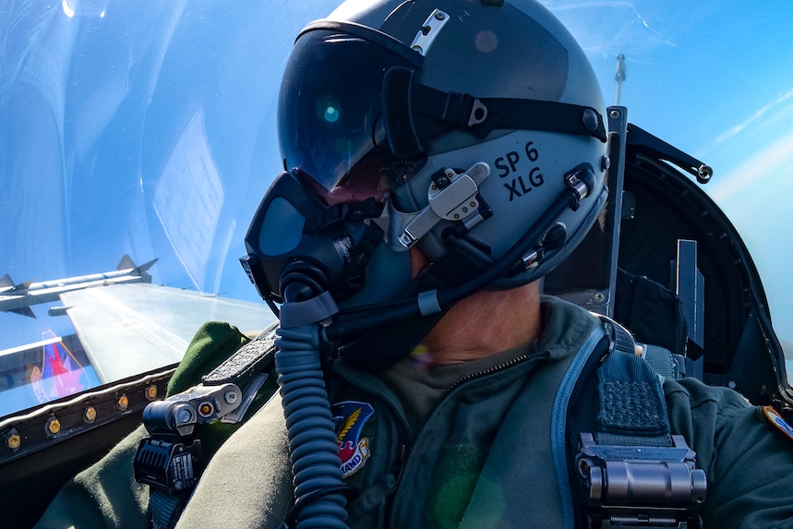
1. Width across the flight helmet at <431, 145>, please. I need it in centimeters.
29.9
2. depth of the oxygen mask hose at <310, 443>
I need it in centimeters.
56.4
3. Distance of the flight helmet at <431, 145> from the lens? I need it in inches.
25.0
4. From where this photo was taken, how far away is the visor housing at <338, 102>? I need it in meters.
0.638
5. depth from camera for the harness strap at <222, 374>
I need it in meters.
0.698
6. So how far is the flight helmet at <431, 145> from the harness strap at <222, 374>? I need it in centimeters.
30.0
